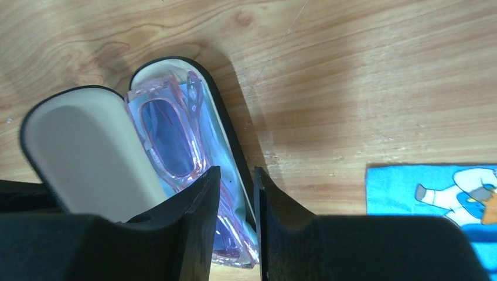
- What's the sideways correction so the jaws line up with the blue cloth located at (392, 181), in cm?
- 9.1 cm to the right
